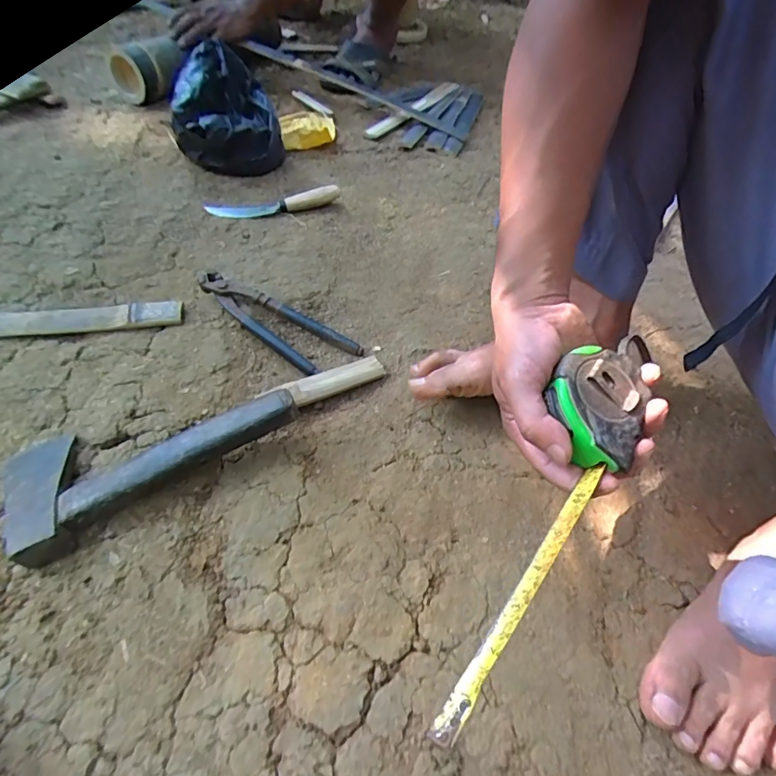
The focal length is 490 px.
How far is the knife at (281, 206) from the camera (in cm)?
74.4
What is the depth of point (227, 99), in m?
0.726
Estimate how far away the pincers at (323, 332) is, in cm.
57.9
